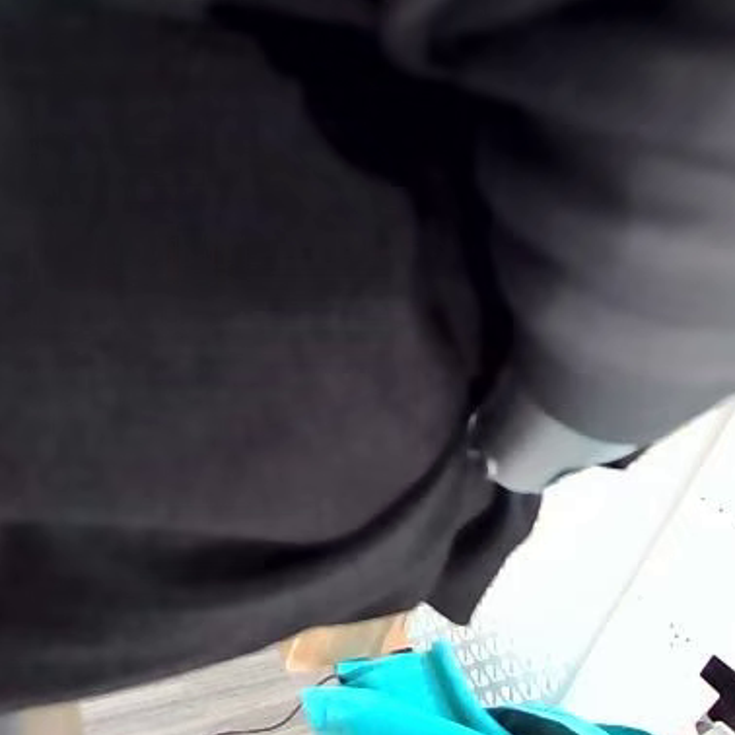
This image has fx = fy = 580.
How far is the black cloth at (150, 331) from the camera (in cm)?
7.1
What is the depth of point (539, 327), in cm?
7.3
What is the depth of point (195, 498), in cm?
7.1
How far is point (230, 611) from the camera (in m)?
0.076
